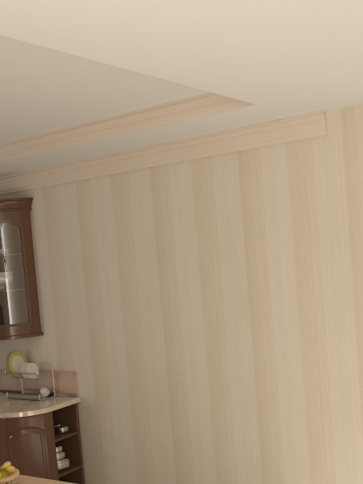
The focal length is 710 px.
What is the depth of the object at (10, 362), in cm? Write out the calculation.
Opposite edges: (12, 351), (15, 376)
Real size ≈ 18.9 cm
Size in pixels = sqrt((15 - 12)^2 + (376 - 351)^2) = 25 px
Distance = focal length * real size / size in pixels = 710 * 18.9 / 25 = 536.8 cm
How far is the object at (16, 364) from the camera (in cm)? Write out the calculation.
Opposite edges: (17, 351), (17, 377)
Real size ≈ 19.3 cm
Size in pixels = 377 - 351 = 26 px
Distance = focal length * real size / size in pixels = 710 * 19.3 / 26 = 527.0 cm
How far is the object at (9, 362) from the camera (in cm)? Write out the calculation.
Opposite edges: (11, 351), (11, 375)
Real size ≈ 17.8 cm
Size in pixels = 375 - 351 = 24 px
Distance = focal length * real size / size in pixels = 710 * 17.8 / 24 = 526.6 cm
